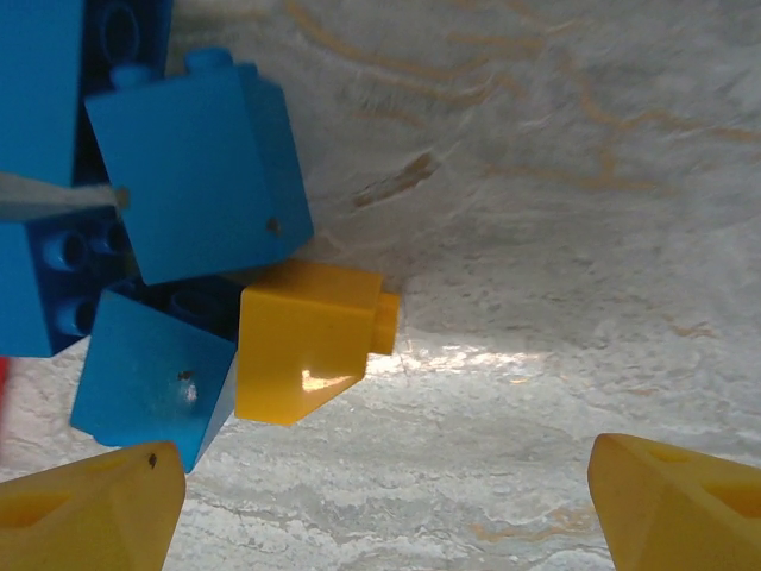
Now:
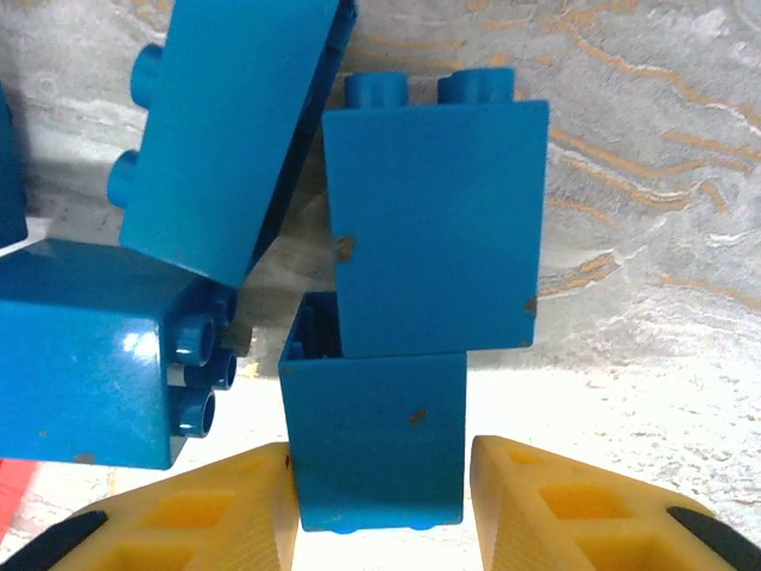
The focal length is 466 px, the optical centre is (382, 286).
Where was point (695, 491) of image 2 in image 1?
[584, 384]
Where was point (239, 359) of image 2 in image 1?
hidden
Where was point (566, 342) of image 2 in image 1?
[414, 241]
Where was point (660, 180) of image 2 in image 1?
[455, 79]
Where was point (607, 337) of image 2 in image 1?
[450, 232]
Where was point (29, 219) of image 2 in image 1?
out of view
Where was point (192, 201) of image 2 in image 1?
[19, 123]
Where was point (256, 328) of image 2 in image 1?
hidden
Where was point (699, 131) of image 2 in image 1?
[477, 30]
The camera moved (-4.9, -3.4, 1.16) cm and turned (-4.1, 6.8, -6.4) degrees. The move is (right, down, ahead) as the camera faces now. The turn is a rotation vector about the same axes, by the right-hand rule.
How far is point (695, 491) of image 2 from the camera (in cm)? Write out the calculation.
Same point in image 1: (584, 384)
Lens distortion: small
With the camera's turn undone = (584, 384) rotated by (4.1, -6.8, 6.4) degrees = (510, 364)
Disparity in x = 510 - 695 = -185 px
Pixels from centre = 510 - 382 = 128 px
Depth = (focal length × move right - pixels from centre × move ahead) / disparity = (466 × (-4.9) - 128 × 1.16) / (-185) = (-2283.4 - 148.48) / (-185) = -2431.88 / (-185) = 13.1 cm
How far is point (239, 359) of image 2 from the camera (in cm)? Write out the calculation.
Same point in image 1: hidden, so can't triangulate
Depth by eye ≈ 11.2 cm
